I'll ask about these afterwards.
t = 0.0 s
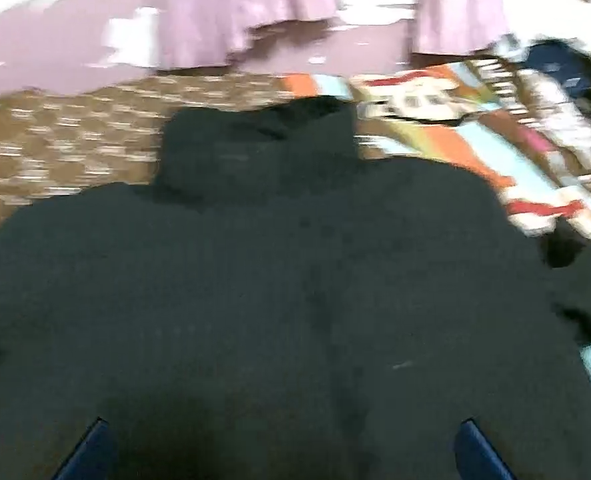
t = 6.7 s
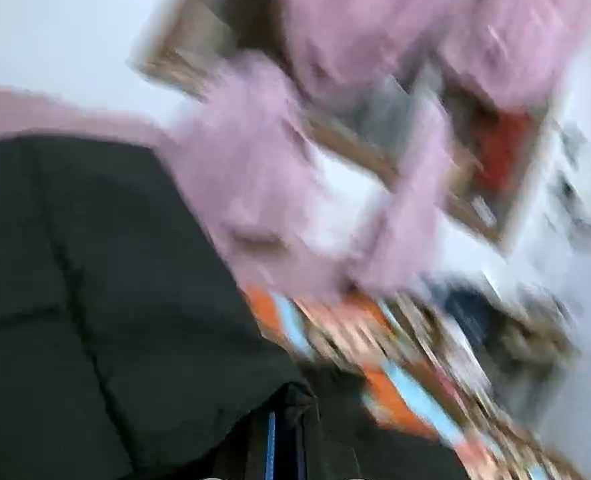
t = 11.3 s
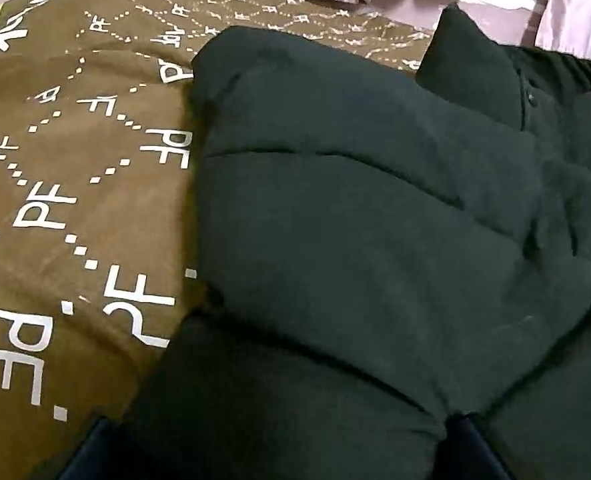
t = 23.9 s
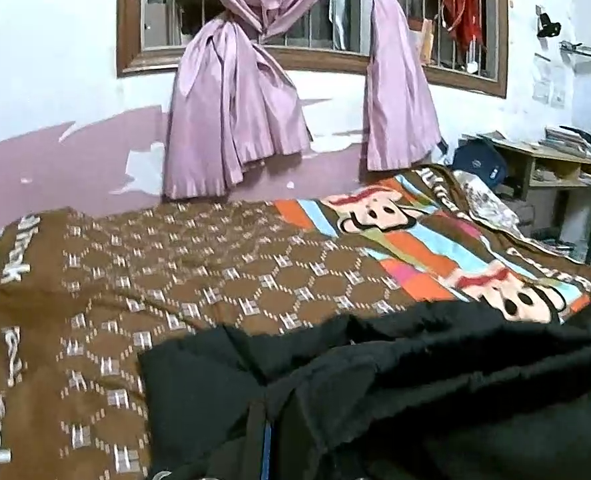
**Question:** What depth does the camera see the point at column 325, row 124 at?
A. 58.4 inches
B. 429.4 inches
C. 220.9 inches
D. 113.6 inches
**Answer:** A. 58.4 inches

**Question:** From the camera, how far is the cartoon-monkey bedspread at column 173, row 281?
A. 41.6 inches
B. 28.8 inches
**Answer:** B. 28.8 inches

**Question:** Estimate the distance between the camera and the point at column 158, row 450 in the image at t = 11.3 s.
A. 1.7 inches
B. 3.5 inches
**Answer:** B. 3.5 inches

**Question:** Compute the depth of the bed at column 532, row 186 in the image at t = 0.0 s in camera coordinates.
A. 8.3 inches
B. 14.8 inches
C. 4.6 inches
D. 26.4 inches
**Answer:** D. 26.4 inches

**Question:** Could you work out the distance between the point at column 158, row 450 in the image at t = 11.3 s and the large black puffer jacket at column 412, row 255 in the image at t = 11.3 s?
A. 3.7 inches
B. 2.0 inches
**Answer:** A. 3.7 inches

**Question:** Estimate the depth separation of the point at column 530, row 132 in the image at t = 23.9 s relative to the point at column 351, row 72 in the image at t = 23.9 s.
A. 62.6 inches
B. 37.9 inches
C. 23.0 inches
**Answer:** C. 23.0 inches

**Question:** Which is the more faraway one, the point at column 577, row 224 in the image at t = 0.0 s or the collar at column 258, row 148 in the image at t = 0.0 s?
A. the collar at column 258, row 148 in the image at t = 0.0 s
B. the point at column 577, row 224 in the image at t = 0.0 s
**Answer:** B. the point at column 577, row 224 in the image at t = 0.0 s

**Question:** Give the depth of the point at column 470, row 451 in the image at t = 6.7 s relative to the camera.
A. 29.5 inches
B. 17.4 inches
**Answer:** A. 29.5 inches

